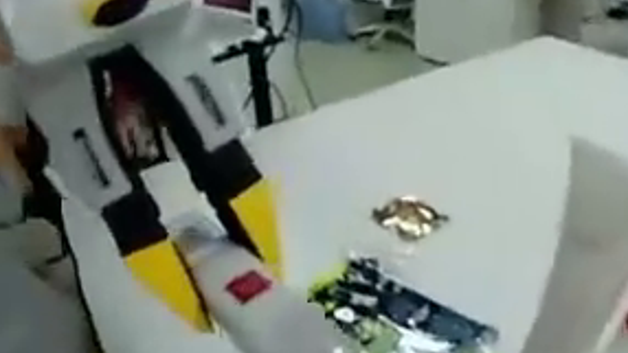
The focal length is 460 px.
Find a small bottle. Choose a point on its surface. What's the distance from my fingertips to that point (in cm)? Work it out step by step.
Where the fingertips would meet: pixel (306, 348), depth: about 12.8 cm
Small bottle: pixel (295, 347), depth: about 14.1 cm
Ahead = object depth - fingertip depth = 14.1 - 12.8 = 1.3 cm
Right of the fingertips: about -0.2 cm
Down from the fingertips: about 0.6 cm
Straight-line distance = sqrt(ahead^2 + right^2 + down^2) = sqrt(1.3^2 + (-0.2)^2 + 0.6^2) = 1.4 cm
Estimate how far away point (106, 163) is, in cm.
17.9
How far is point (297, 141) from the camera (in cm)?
63.5
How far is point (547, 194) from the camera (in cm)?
45.5
